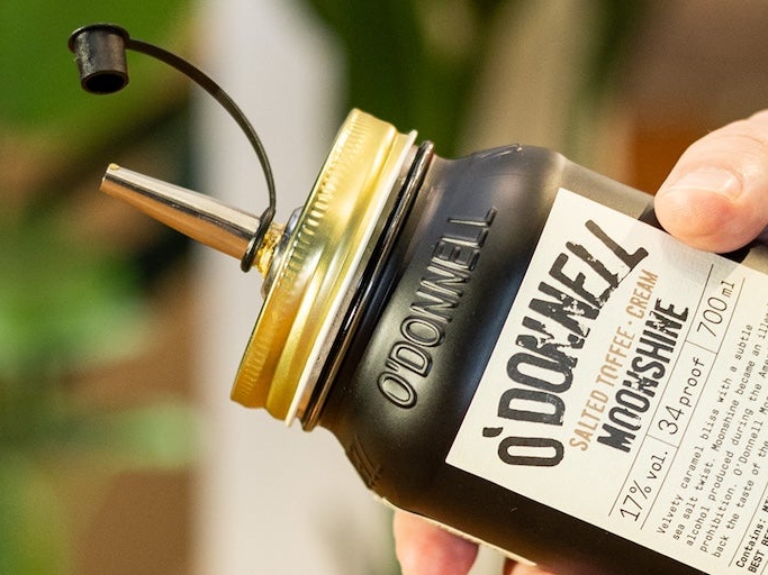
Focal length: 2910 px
depth of the gold metal screw lid at [321, 266]: 72 centimetres.
longest side of the gold metal screw lid at [321, 266]: 8 centimetres.
